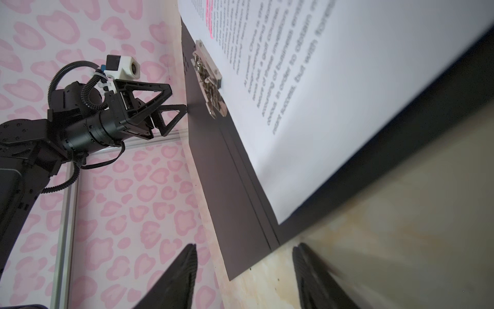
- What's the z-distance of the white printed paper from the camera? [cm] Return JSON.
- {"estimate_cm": 6.7}
